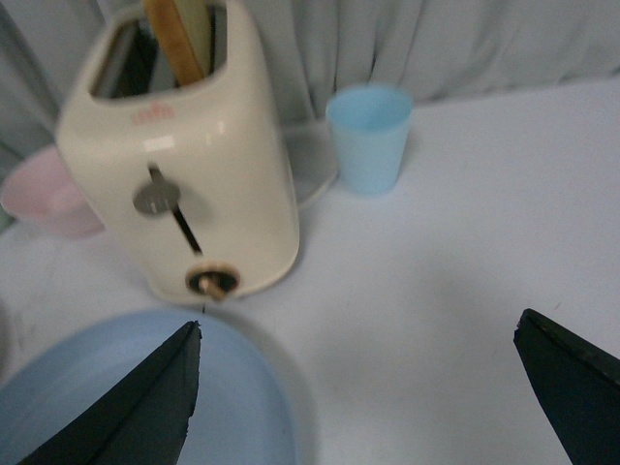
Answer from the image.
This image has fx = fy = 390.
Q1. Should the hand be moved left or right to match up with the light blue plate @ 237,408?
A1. left

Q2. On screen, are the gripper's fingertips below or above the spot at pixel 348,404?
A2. Above

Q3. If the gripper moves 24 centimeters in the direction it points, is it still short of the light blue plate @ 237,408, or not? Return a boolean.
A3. False

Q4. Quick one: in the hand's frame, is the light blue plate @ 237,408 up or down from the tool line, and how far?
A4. 17.6 centimeters down

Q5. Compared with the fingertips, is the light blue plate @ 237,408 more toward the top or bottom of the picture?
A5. Bottom

